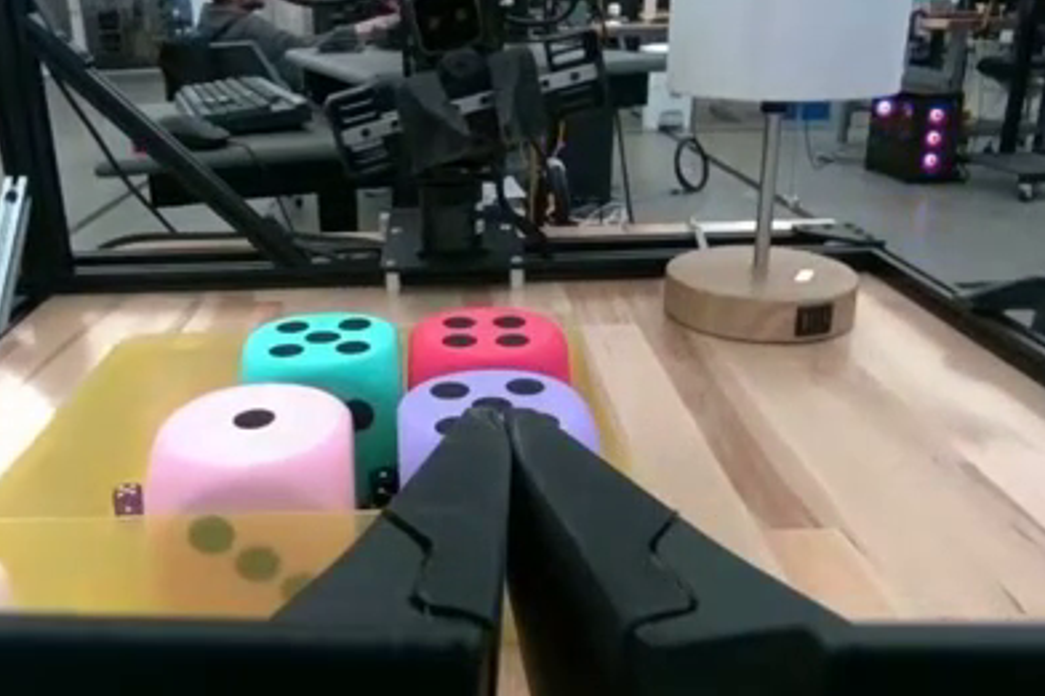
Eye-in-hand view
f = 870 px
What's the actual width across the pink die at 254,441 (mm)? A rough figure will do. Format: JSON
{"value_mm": 78}
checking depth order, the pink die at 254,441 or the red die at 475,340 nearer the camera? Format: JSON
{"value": "pink die"}
